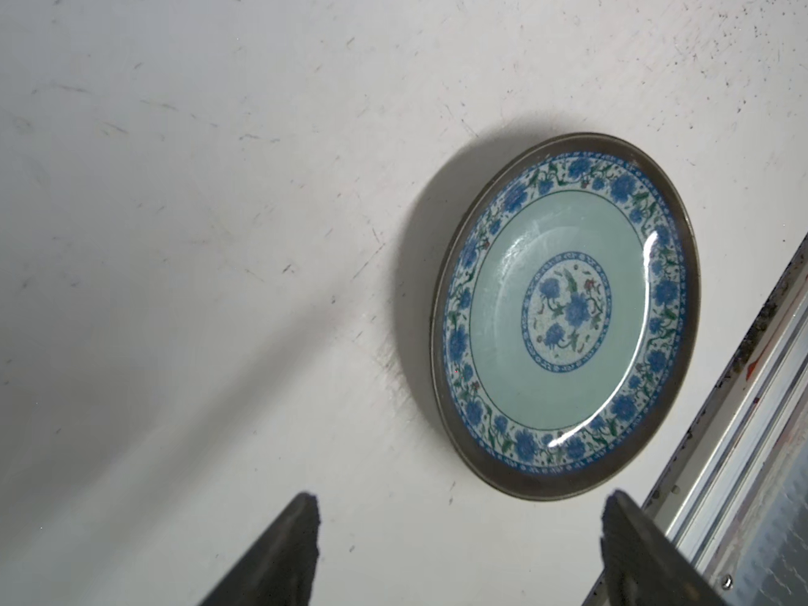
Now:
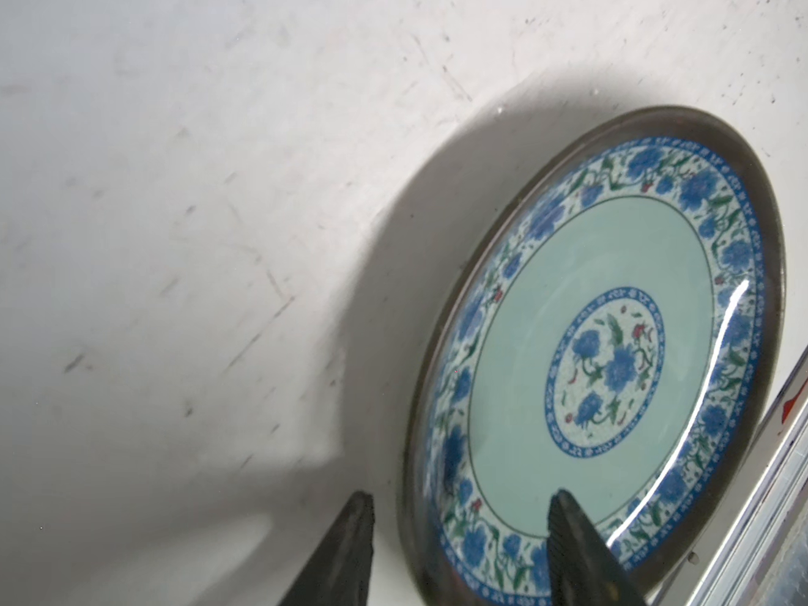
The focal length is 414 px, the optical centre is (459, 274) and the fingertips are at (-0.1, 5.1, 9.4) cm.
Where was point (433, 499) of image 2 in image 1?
[447, 365]
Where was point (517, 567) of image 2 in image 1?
[505, 439]
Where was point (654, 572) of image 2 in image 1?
[611, 466]
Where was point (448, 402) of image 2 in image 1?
[456, 306]
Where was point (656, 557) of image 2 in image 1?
[612, 457]
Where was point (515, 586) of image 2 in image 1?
[503, 450]
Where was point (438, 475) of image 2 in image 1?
[450, 352]
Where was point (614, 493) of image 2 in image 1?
[579, 406]
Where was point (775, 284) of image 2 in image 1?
[691, 256]
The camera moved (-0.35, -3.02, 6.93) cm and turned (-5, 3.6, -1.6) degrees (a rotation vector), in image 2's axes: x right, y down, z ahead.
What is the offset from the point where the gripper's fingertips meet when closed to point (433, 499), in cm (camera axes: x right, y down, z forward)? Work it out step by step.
In image 1: (447, 365)
Lens distortion: small
With the camera's turn undone = (447, 365) rotated by (5, -3.6, 1.6) degrees = (419, 327)
Parallax in y = 327 - 499 = -172 px
Pixels from centre = 327 - 274 = 53 px
Depth = (focal length × move down - pixels from centre × move ahead) / parallax = (414 × (-3.02) - 53 × 6.93) / (-172) = (-1250.28 - 367.29) / (-172) = -1617.57 / (-172) = 9.4 cm
Right of the camera ≈ -0.6 cm
Down from the camera ≈ 4.8 cm
From the fingertips = (right, down, depth) - fingertips = (-0.6, 4.8, 9.4) - (-0.1, 5.1, 9.4) = (-0.5, -0.3, 0.0) cm
If I closed now, would that point be between the fingertips? yes
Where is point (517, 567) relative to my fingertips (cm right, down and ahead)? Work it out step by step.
In image 1: (505, 439)
Lens distortion: small
With the camera's turn undone = (505, 439) rotated by (5, -3.6, 1.6) degrees = (474, 399)
Parallax in y = 399 - 567 = -168 px
Pixels from centre = 399 - 274 = 125 px
Depth = (focal length × move down - pixels from centre × move ahead) / parallax = (414 × (-3.02) - 125 × 6.93) / (-168) = (-1250.28 - 866.25) / (-168) = -2116.53 / (-168) = 12.6 cm
Right of the camera ≈ 1.8 cm
Down from the camera ≈ 8.4 cm
From the fingertips = (right, down, depth) - fingertips = (1.8, 8.4, 12.6) - (-0.1, 5.1, 9.4) = (1.9, 3.3, 3.2) cm
If I closed now, would that point be between the fingertips? no
